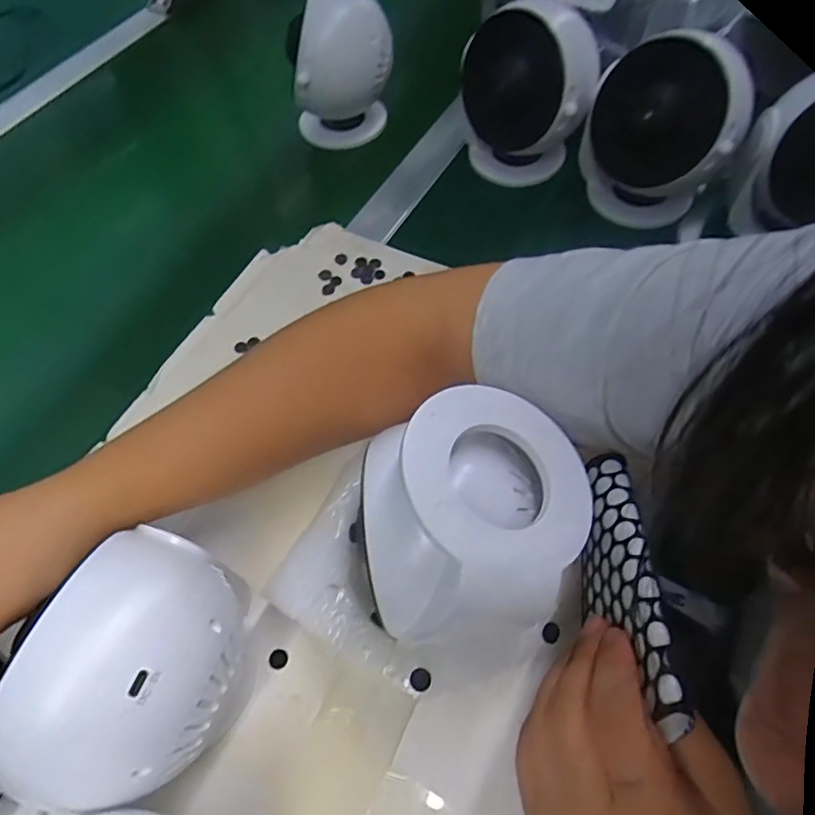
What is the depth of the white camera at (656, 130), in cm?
42.9
